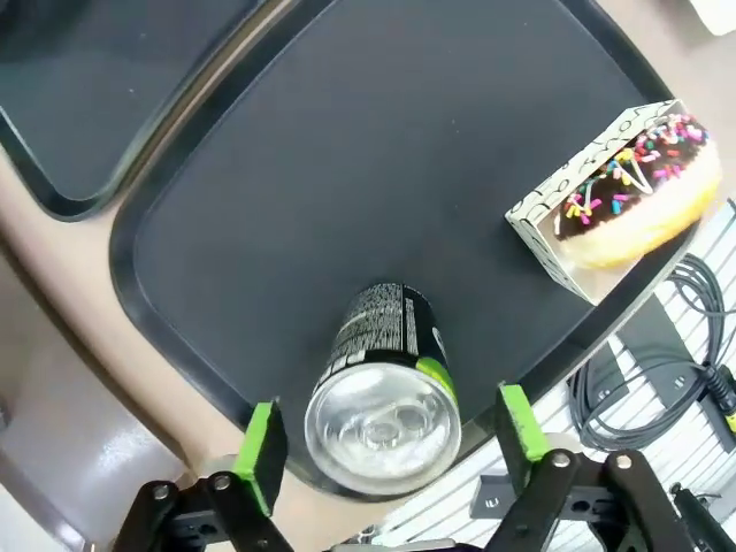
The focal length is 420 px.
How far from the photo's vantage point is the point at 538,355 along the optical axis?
243 millimetres

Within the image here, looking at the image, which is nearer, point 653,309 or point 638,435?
point 653,309

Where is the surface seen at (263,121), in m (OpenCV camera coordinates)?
(-0.059, -0.091, 0.219)

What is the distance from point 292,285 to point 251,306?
30mm

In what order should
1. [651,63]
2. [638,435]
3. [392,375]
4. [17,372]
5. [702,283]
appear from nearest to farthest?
1. [392,375]
2. [651,63]
3. [17,372]
4. [702,283]
5. [638,435]

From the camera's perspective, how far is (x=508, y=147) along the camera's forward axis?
0.21 m

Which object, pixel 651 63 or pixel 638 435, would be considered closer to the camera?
pixel 651 63

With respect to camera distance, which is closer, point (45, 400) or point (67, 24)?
point (67, 24)

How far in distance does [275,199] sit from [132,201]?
3.79 inches

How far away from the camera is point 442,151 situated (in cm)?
21.8

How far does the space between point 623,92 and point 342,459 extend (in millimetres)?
248

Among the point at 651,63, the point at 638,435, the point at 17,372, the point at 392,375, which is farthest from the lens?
the point at 638,435

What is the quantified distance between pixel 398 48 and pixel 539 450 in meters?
0.20

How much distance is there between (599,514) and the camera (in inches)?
3.35

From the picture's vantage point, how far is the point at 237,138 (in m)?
0.22

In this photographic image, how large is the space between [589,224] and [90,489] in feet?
1.46

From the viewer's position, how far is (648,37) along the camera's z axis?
190 mm

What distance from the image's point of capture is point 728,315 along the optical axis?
1.221ft

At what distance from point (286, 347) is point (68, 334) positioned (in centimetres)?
17.9

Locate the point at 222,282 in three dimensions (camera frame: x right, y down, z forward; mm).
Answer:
(-88, 0, 243)

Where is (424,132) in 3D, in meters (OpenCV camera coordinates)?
(0.031, -0.081, 0.216)

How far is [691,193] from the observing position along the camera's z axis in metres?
0.12

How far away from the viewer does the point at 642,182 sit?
129mm
